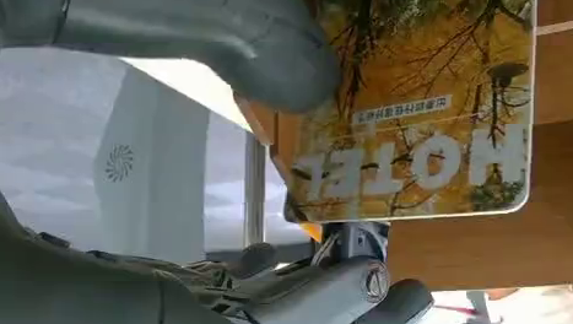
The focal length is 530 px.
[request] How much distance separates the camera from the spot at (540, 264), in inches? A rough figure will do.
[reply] About 8 inches
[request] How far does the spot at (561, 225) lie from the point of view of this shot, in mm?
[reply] About 213 millimetres
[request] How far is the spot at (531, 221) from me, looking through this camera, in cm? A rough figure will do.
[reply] About 22 centimetres
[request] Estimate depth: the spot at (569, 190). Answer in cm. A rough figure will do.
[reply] About 22 centimetres
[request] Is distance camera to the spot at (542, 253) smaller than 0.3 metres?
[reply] Yes
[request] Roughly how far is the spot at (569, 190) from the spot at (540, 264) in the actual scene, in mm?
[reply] About 34 millimetres
